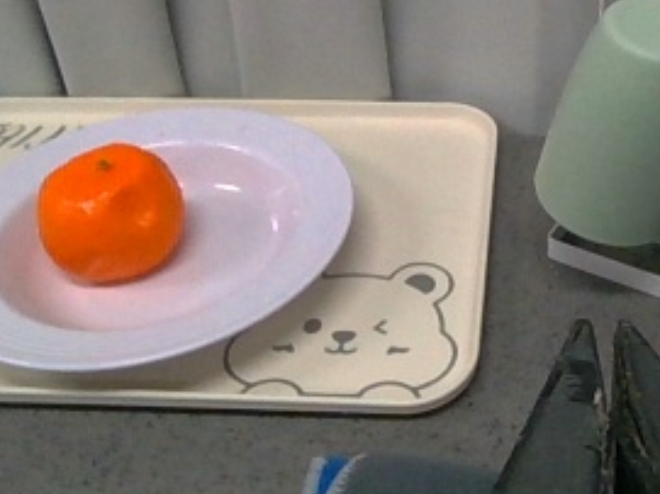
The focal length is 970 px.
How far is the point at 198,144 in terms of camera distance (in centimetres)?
62.0

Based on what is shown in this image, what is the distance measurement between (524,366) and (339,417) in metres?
0.094

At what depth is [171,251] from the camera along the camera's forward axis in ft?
1.850

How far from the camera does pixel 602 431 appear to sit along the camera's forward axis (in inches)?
3.25

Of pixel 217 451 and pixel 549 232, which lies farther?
pixel 549 232

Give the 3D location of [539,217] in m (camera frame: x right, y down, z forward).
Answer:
(0.127, -0.017, 0.582)

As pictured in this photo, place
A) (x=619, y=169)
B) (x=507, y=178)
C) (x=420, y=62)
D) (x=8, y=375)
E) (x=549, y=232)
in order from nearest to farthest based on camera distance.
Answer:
(x=619, y=169) < (x=8, y=375) < (x=549, y=232) < (x=507, y=178) < (x=420, y=62)

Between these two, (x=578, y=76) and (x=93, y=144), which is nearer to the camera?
(x=578, y=76)

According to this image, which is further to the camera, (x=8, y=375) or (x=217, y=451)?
(x=8, y=375)

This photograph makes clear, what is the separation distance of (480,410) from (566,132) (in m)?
0.138

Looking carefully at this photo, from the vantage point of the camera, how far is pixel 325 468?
0.425 metres

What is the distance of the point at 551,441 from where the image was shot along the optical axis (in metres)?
0.080

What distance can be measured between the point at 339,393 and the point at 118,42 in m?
0.318

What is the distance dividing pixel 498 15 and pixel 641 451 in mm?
564

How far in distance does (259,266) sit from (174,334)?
3.02 inches

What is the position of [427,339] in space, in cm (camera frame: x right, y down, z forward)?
(5.0, 4.7, 50.5)

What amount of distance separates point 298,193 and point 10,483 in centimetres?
20.6

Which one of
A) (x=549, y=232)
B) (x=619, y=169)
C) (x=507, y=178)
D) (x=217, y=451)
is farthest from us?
(x=507, y=178)

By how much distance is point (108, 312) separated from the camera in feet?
1.787

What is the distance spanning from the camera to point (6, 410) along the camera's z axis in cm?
50.7

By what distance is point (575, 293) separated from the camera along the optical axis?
0.524 metres

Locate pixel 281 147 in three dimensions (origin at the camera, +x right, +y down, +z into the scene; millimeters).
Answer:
(-29, -62, 604)

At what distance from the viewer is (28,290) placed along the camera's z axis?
1.786ft
